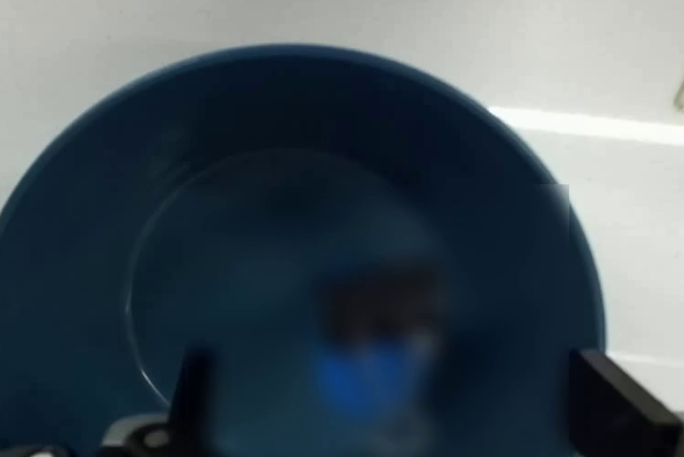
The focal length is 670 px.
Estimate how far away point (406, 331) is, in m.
0.180
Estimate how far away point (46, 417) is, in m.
0.209
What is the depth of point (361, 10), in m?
0.218
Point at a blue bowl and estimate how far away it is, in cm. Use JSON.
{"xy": [281, 165], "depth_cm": 22.9}
